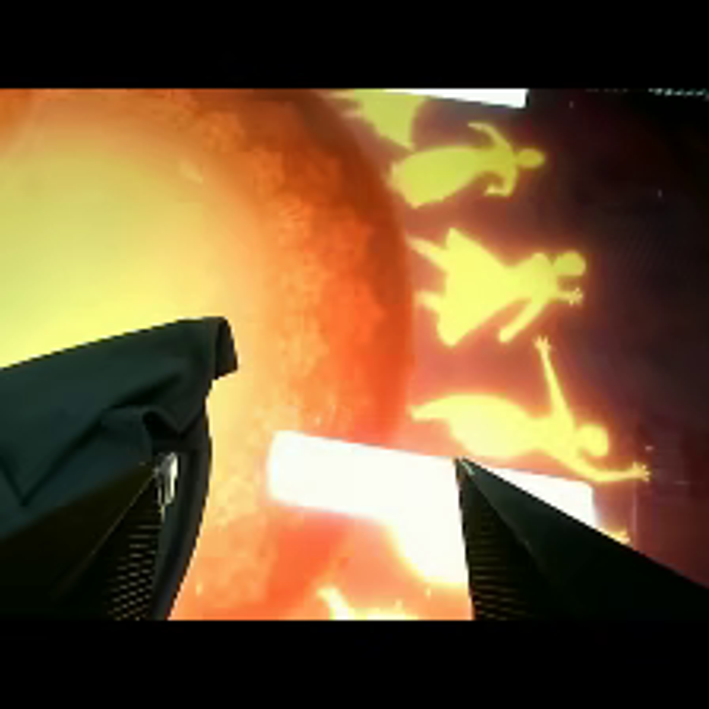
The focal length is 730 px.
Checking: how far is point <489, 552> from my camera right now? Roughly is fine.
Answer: about 170 mm
